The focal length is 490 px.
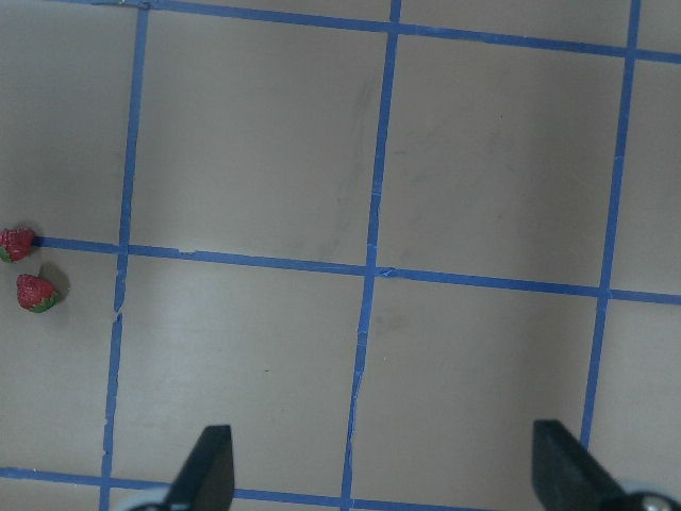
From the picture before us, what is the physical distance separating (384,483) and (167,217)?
1.125 ft

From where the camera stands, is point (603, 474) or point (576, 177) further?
point (576, 177)

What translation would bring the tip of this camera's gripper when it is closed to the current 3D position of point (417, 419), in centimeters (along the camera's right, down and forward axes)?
(6.4, 10.6, 33.7)

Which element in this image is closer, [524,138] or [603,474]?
[603,474]

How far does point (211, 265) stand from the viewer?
485 mm

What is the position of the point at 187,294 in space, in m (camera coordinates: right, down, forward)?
(-0.152, 0.037, 0.486)

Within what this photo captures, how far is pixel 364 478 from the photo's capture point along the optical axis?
1.640ft

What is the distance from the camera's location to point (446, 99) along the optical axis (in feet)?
1.57

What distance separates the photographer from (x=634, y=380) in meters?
0.50

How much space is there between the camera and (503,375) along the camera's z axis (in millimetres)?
497

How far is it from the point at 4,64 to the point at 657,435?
0.74 m

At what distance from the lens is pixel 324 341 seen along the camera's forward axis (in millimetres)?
491

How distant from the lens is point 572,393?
499 millimetres

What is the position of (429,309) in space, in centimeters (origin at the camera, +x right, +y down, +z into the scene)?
(8.7, 5.2, 49.2)

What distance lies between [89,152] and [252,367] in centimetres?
26.2

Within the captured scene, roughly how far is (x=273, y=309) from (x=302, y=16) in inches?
11.18

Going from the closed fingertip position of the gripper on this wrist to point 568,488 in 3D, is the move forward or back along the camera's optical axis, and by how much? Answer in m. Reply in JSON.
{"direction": "back", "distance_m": 0.039}

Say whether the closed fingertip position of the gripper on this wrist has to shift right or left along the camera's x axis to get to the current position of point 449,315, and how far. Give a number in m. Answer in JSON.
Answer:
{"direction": "right", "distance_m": 0.095}

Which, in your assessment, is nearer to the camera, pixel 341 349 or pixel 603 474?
pixel 603 474

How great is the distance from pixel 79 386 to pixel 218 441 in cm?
42.8

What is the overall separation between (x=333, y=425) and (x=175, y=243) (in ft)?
0.79

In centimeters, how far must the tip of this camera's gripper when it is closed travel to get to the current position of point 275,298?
33.7

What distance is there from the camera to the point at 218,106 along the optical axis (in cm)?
47.6

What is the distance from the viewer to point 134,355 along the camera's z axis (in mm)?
488

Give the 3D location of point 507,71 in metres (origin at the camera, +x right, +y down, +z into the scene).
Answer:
(0.160, -0.180, 0.479)
